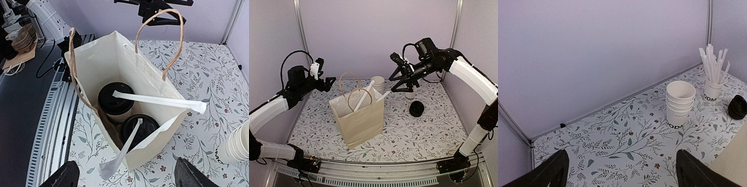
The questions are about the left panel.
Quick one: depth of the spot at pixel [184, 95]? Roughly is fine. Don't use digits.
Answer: fifty-one centimetres
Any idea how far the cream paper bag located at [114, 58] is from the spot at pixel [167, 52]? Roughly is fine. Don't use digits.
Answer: thirty-nine centimetres
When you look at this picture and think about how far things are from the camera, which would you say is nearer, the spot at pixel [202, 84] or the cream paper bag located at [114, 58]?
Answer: the cream paper bag located at [114, 58]
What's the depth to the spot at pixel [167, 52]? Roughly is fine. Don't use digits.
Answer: sixty-four centimetres
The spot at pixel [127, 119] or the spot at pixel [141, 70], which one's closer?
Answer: the spot at pixel [141, 70]
